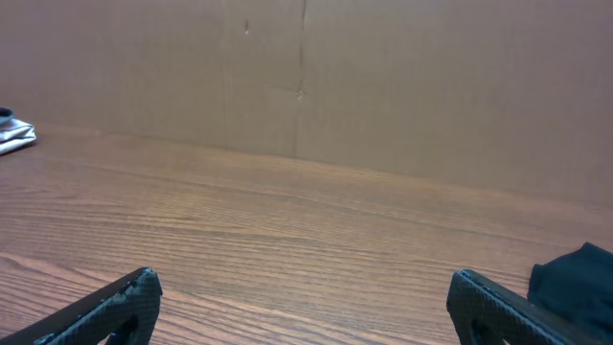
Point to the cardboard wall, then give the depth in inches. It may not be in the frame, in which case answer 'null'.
(306, 77), 22.5 inches
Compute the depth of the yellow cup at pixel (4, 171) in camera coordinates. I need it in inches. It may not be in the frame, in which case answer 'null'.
null
